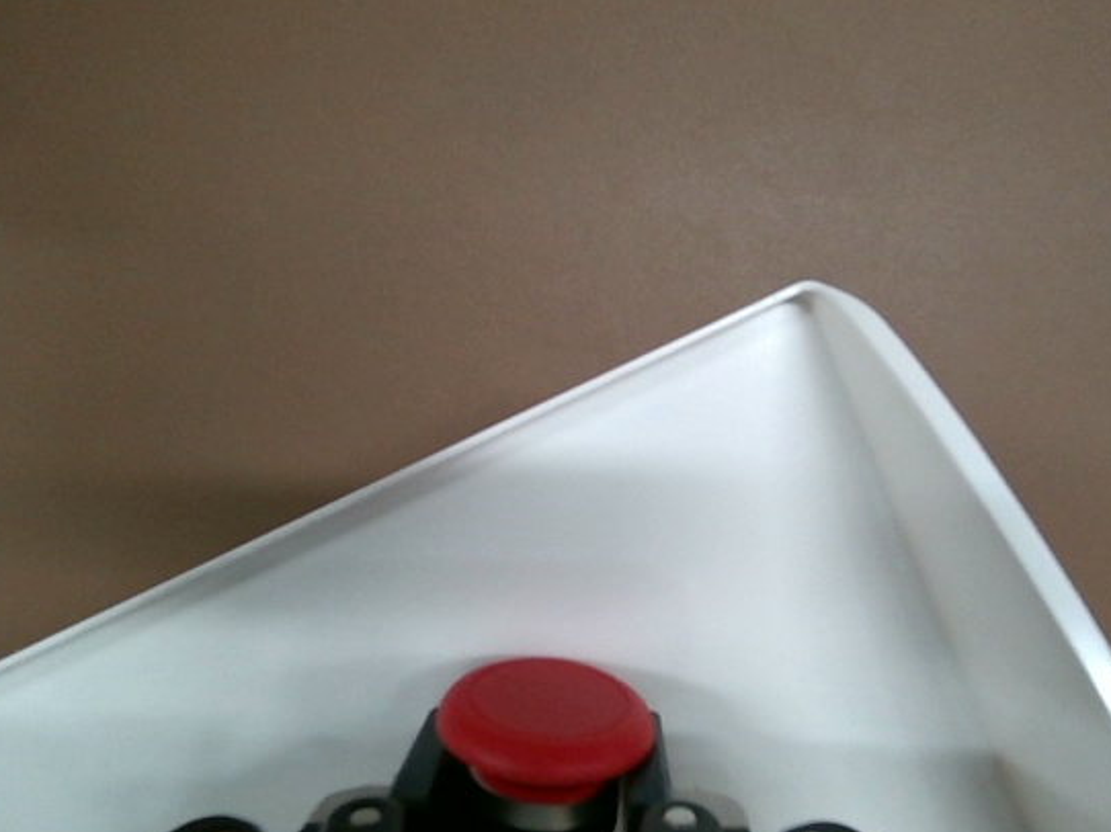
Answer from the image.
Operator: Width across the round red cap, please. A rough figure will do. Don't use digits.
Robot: four centimetres
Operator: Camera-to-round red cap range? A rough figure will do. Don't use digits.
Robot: thirteen centimetres
